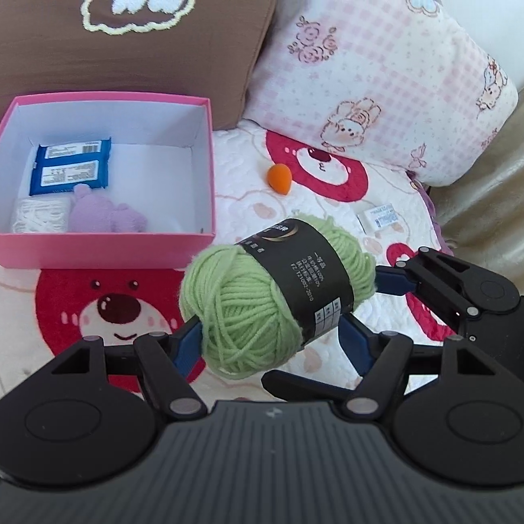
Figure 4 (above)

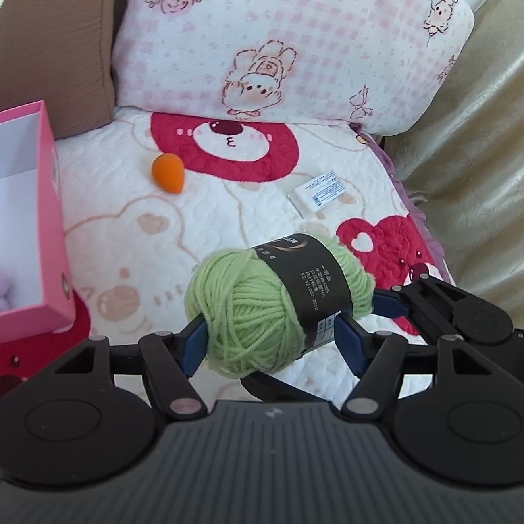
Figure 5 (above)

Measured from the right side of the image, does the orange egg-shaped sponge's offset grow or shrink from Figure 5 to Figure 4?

shrink

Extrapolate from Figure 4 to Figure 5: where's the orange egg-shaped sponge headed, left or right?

left

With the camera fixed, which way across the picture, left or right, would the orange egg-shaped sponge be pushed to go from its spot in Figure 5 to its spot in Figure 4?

right

